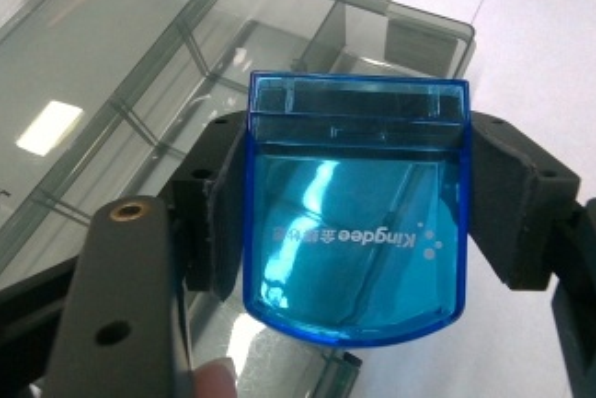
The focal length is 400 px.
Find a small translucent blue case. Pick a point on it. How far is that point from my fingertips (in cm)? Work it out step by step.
Where the fingertips would meet: pixel (345, 159), depth ~ 10.8 cm
Small translucent blue case: pixel (357, 140), depth ~ 9.7 cm
Forward = object depth - fingertip depth = 9.7 - 10.8 = -1.1 cm
Right of the fingertips ~ 0.3 cm
Down from the fingertips ~ -0.4 cm
Distance = sqrt(forward**2 + right**2 + down**2) = sqrt((-1.1)**2 + 0.3**2 + (-0.4)**2) = 1.2 cm
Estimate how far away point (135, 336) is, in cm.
5.0
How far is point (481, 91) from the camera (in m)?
0.211
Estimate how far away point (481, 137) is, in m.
0.095
